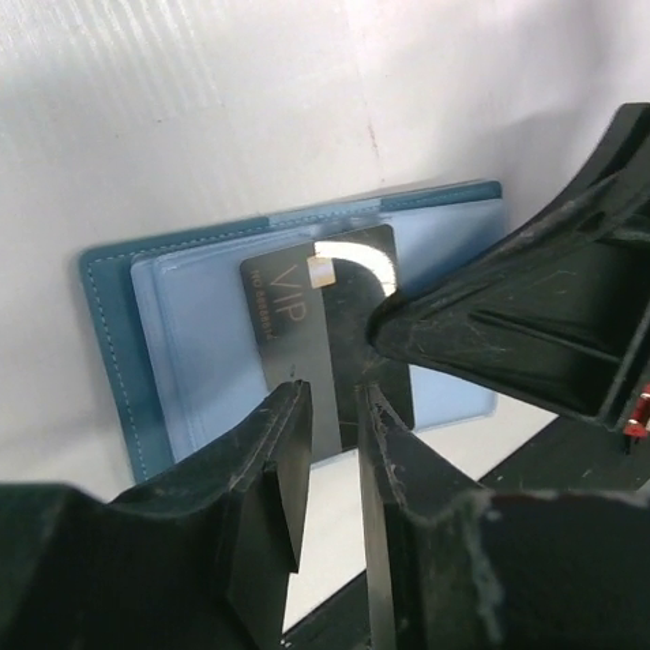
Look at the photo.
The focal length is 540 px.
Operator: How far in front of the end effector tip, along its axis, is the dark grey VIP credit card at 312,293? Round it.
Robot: Looks like 2 inches.
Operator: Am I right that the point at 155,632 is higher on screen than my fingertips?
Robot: No.
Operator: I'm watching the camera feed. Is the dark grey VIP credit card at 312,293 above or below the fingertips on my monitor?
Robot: The dark grey VIP credit card at 312,293 appears above the fingertips in the picture.
